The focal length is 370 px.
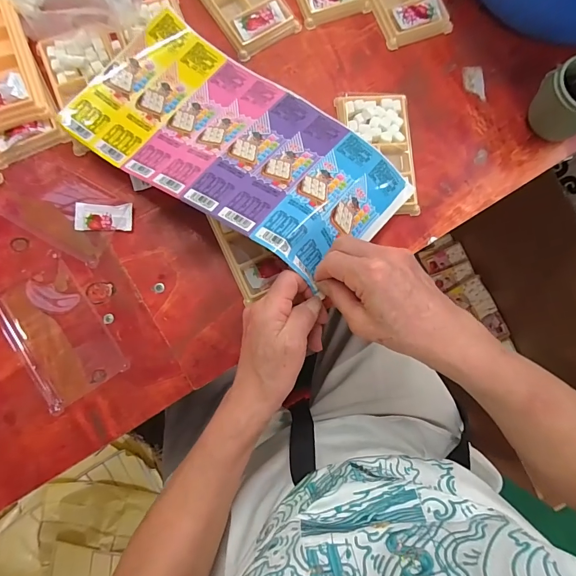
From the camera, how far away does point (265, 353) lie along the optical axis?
280 mm

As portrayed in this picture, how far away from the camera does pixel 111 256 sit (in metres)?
0.380

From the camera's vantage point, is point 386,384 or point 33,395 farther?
point 386,384

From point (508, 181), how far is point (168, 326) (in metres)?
0.397

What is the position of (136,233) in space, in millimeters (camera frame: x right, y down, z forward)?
(-158, -57, 386)

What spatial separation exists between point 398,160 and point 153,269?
0.286 m

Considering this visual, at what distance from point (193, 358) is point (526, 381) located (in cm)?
28.5

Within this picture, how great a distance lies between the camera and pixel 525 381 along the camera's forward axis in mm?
263

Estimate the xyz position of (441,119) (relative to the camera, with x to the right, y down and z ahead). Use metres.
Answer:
(0.176, -0.192, 0.425)

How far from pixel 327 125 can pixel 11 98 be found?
1.041ft

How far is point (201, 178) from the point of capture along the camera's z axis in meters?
0.344

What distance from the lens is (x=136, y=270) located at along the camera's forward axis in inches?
14.99

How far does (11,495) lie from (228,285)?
28.2 centimetres

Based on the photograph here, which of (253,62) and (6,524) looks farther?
(6,524)

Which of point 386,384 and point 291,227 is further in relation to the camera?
point 386,384

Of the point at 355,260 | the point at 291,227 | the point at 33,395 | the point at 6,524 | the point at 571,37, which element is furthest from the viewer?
the point at 6,524

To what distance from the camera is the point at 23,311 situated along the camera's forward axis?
373mm

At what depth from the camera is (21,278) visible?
14.99 inches

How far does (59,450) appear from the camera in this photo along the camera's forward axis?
0.350 meters

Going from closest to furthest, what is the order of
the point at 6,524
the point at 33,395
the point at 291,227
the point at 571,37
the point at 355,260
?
the point at 355,260
the point at 291,227
the point at 33,395
the point at 571,37
the point at 6,524

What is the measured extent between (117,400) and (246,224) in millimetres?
212

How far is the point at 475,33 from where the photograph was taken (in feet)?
1.436

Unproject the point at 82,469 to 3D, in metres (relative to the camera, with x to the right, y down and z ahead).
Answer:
(-0.438, 0.388, 0.779)
